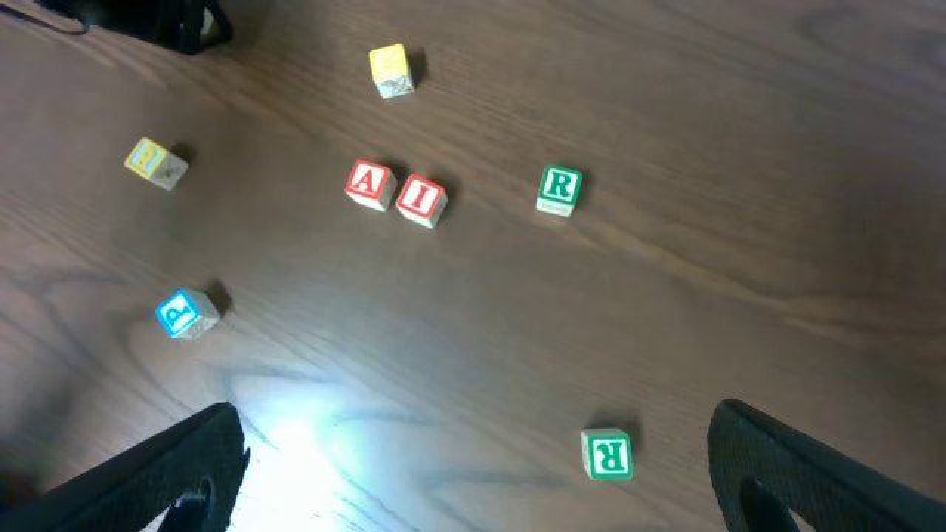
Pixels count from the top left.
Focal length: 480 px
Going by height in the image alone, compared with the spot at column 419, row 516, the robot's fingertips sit higher.
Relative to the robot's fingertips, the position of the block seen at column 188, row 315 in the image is higher.
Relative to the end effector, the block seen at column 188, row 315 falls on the left.
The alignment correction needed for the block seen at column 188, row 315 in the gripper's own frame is 22.8 centimetres to the left and 12.6 centimetres down.
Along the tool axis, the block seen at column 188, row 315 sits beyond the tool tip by 25.9 centimetres.
